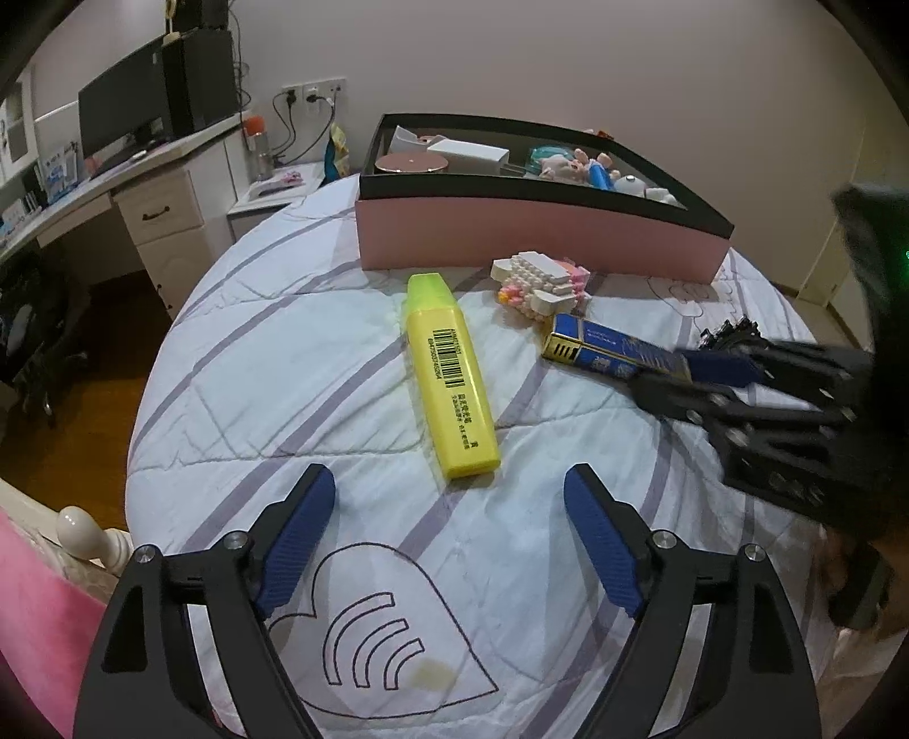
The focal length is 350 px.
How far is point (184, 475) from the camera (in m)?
0.106
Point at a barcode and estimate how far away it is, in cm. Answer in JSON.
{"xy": [446, 340], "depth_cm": 14.3}
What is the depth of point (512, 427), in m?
0.134
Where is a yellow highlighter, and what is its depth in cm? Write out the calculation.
Position in the image: (446, 370)
Edge pixels: (417, 382), (478, 366)
Apparent size = √((478 - 417)² + (382 - 366)²) = 63 px
Real size ≈ 2.4 cm
Depth = focal length × real size / apparent size = 350 × 2.4 / 63 = 13.3 cm
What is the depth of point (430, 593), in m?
0.092
